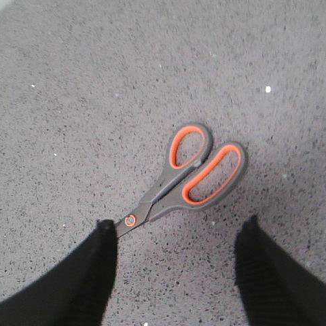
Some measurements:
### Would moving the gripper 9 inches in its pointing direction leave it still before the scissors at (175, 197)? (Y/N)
N

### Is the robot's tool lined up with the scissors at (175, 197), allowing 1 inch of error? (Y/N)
N

